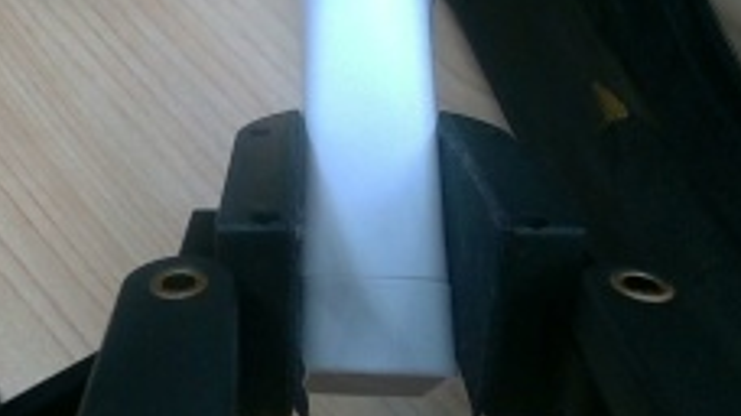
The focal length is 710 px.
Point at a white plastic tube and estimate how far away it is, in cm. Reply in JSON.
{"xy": [378, 297], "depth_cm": 9.1}
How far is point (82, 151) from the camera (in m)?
0.172
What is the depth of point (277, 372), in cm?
7.9
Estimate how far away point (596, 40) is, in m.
0.119
